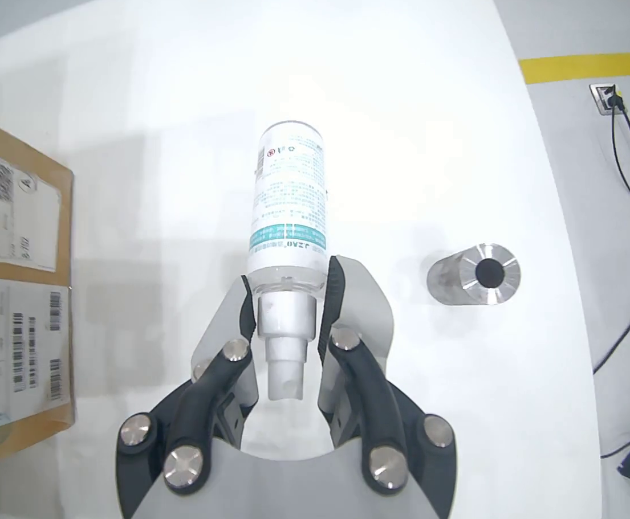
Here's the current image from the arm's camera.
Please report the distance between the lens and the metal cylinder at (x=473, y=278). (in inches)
roughly 6.8 inches
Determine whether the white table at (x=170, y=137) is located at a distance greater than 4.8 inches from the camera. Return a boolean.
true
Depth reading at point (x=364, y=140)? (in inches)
roughly 9.4 inches
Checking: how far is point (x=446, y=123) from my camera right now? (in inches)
roughly 9.4 inches
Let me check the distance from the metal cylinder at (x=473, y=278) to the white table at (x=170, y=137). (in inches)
roughly 10.6 inches
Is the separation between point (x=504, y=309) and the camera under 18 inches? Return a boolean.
true
